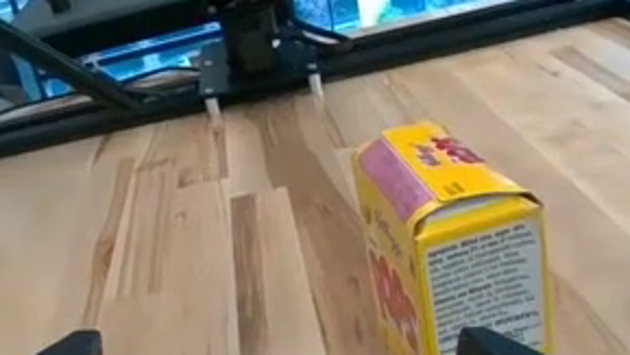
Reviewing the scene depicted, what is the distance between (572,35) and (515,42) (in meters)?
0.052

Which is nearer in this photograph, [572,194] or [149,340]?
[149,340]

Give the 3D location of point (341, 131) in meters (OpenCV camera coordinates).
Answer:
(0.020, -0.039, 0.628)

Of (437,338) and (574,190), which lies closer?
(437,338)

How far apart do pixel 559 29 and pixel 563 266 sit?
17.14 inches

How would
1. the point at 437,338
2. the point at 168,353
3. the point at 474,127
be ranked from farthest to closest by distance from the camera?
1. the point at 474,127
2. the point at 168,353
3. the point at 437,338

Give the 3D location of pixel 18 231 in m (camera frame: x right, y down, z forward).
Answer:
(-0.245, 0.044, 0.557)

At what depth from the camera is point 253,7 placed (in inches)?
28.01

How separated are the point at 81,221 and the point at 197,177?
0.339 ft

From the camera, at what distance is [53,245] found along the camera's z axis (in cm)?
52.5

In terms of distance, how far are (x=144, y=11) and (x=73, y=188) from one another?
0.524 m

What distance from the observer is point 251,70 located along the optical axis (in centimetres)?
74.5

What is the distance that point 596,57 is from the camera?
68.0cm

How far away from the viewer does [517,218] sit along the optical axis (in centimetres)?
22.2

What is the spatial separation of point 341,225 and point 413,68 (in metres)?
0.310

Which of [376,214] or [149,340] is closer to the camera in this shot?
[376,214]

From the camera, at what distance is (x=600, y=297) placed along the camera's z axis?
0.371 meters

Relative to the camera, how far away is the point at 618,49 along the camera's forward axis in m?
0.692

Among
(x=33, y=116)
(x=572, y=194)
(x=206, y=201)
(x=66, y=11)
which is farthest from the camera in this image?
(x=66, y=11)

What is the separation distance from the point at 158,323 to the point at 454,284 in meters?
0.234

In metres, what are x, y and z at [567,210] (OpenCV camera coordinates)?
(0.151, 0.021, 0.451)

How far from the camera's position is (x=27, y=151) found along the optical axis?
73.8 centimetres

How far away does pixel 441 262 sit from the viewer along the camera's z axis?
222mm
